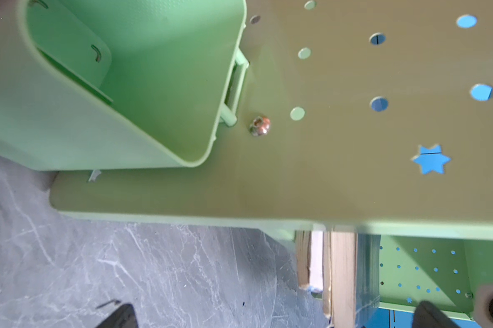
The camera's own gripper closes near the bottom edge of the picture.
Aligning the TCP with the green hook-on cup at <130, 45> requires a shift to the left.
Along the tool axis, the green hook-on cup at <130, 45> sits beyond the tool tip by 11.3 cm.
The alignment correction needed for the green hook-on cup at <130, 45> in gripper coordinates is 8.7 cm to the left and 7.0 cm up.
